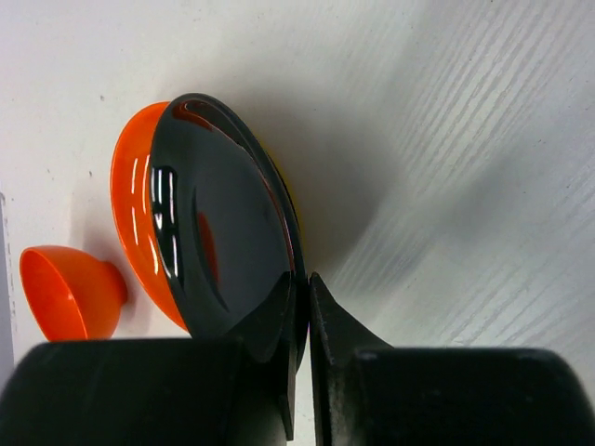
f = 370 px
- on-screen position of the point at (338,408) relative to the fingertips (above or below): below
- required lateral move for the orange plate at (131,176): left
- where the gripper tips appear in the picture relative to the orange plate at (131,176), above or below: below
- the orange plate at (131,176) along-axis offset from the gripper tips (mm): 96
